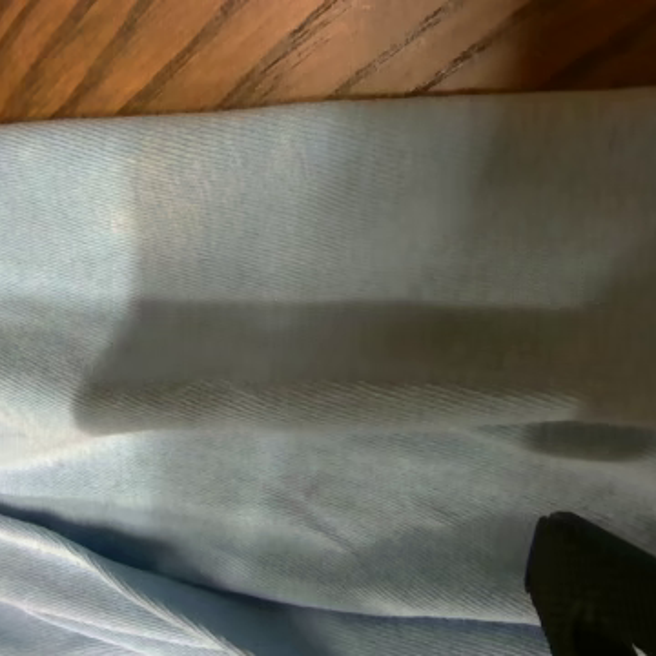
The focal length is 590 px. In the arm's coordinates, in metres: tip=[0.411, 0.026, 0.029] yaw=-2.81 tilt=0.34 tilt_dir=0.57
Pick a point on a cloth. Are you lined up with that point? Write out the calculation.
Cloth: pixel (261, 345)
Going straight down, the gripper lands at: (308, 415)
Gap right in the image ≈ -0.011 m
Gap up in the image ≈ 0.014 m
Image right, in the arm's axes = (cos(yaw), sin(yaw)) = (cos(-2.81), sin(-2.81)) = (-0.946, -0.326)
Image up, in the arm's axes = (-sin(yaw), cos(yaw)) = (0.326, -0.946)
Move = gap right · image right + gap up · image up = -0.011 · (-0.946, -0.326) + 0.014 · (0.326, -0.946) = (0.015, -0.010) m
Goal = tip + move = (0.411, 0.026) + (0.015, -0.010) = (0.426, 0.016) m
Length of the move = √(0.015² + (-0.010)²) = 0.018 m
Lined up (within 0.02 m)? 0.018 < 0.02, so yes
